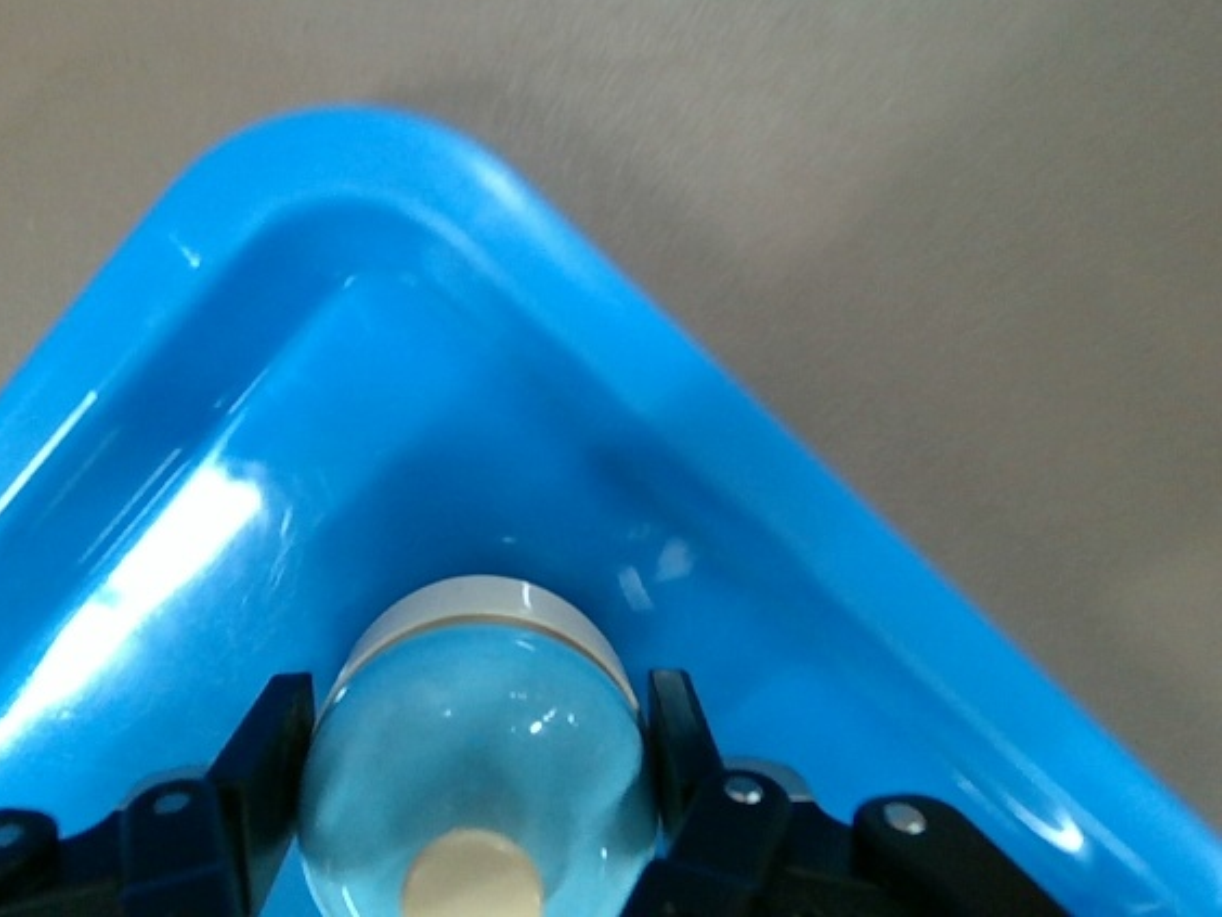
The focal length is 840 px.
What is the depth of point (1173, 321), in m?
0.154
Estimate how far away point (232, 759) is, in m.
0.124
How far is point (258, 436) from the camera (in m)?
0.151
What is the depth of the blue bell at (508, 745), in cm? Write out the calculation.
True size ≈ 5.2 cm
Endpoints: (310, 745), (644, 745)
Size in the image = 644 - 310 = 334 px
Depth = focal length × true size / size in the image = 840 × 5.2 / 334 = 13.1 cm
